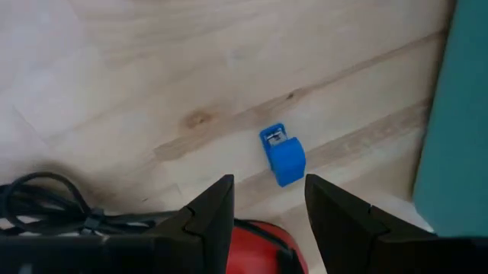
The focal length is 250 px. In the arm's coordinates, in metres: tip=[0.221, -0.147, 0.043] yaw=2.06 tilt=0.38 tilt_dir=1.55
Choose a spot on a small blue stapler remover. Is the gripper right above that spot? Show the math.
Small blue stapler remover: pixel (282, 155)
Spot straight below the gripper: (236, 132)
Offset right in the picture: about 0.021 m
Offset up in the picture: about -0.009 m
Picture right, in the arm's axes = (cos(yaw), sin(yaw)) = (cos(2.06), sin(2.06)) = (-0.470, 0.883)
Picture up, in the arm's axes = (-sin(yaw), cos(yaw)) = (-0.883, -0.470)
Move = offset right * picture right + offset up * picture up = 0.021 * (-0.470, 0.883) + (-0.009) * (-0.883, -0.470) = (-0.002, 0.023) m
New position = tip + move = (0.221, -0.147) + (-0.002, 0.023) = (0.219, -0.124) m
Distance to move = sqrt((-0.002)^2 + 0.023^2) = 0.023 m
Lined up (within 0.02 m)? 0.023 >= 0.02, so no
